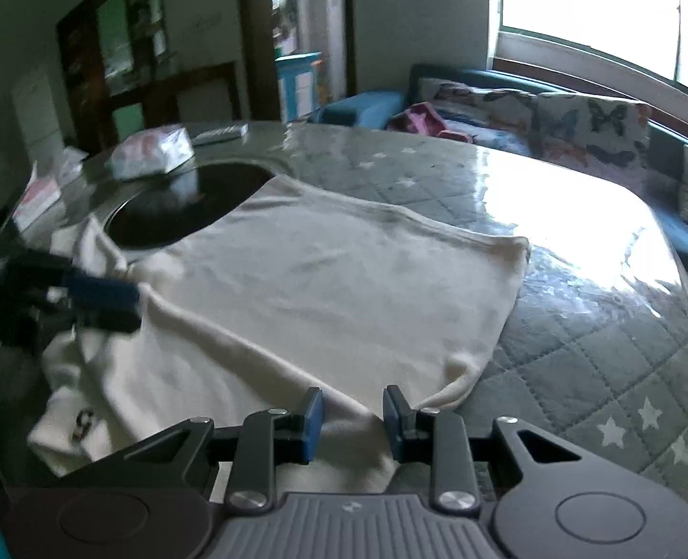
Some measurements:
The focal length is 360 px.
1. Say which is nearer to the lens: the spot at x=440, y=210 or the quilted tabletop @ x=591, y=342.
the quilted tabletop @ x=591, y=342
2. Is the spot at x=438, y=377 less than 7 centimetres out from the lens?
no
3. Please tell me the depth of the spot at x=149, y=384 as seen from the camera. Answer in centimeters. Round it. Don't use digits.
eighteen centimetres
